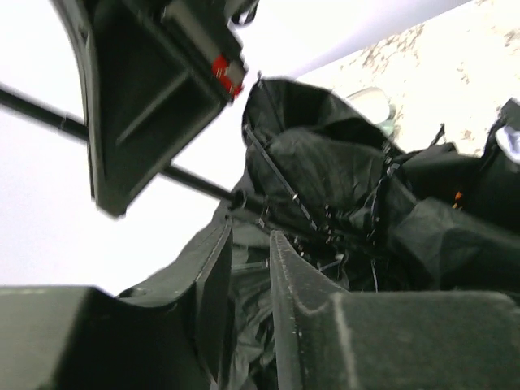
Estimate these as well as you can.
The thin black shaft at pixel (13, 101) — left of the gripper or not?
Yes.
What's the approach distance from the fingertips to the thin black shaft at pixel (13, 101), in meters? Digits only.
0.032
